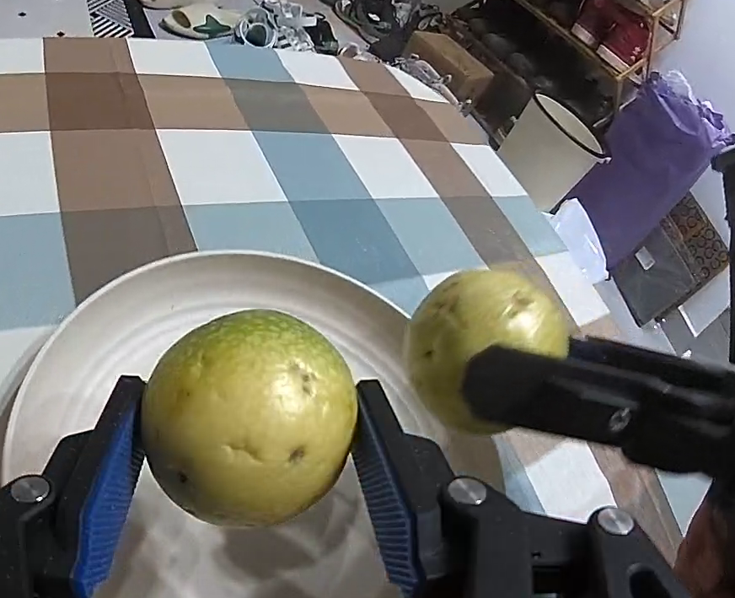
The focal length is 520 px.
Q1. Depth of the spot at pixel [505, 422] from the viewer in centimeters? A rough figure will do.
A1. 12 centimeters

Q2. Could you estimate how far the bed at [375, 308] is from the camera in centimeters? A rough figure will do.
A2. not in frame

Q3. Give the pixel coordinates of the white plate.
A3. [128, 336]

